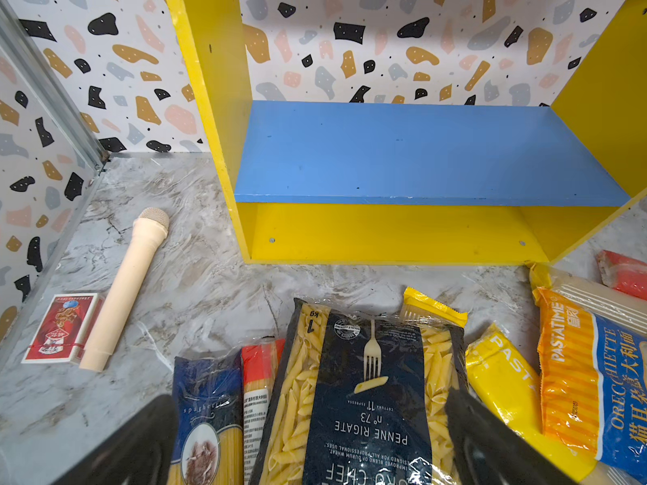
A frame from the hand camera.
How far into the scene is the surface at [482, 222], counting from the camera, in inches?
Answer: approximately 19.7in
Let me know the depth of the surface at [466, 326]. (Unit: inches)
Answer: approximately 15.7in
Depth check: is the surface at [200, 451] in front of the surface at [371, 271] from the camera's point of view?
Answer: yes
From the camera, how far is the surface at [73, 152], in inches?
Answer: approximately 21.1in
